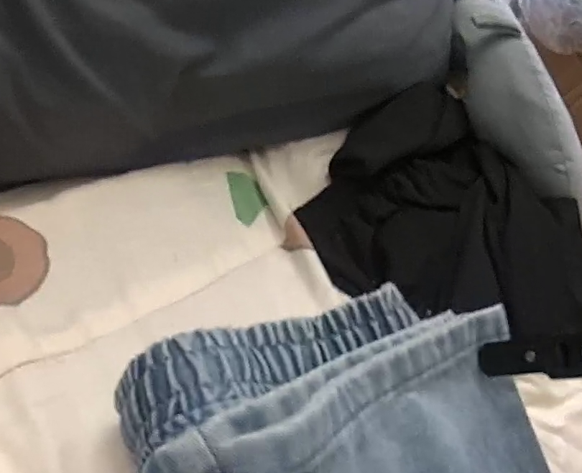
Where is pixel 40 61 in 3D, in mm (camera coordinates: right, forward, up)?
(-135, 263, 104)

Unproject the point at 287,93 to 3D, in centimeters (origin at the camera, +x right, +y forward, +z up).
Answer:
(-0.1, 38.8, 10.8)

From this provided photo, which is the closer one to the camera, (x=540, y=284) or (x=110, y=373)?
(x=110, y=373)

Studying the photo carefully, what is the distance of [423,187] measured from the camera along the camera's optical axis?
0.411 m

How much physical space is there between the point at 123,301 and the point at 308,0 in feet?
0.802

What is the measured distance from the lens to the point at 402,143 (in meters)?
0.414

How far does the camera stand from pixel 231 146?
40.3 cm

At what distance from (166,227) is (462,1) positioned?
14.38 inches

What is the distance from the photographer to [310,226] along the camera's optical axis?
0.391m

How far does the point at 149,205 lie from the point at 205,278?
0.068 m

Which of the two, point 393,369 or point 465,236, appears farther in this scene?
point 465,236

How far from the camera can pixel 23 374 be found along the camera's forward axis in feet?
0.722

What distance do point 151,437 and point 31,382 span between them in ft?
0.274

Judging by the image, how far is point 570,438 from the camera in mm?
393

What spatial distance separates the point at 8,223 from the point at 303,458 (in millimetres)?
230

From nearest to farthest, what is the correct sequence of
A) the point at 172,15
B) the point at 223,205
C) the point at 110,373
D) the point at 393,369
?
1. the point at 393,369
2. the point at 110,373
3. the point at 172,15
4. the point at 223,205

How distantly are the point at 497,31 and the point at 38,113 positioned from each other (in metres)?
0.383

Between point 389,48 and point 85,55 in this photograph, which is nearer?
point 85,55

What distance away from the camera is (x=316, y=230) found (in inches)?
15.39

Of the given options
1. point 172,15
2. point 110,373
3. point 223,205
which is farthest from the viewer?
point 223,205

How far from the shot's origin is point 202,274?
32.0 centimetres

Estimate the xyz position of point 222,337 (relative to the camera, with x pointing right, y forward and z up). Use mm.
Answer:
(-25, 192, -37)

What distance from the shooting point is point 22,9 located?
240 millimetres
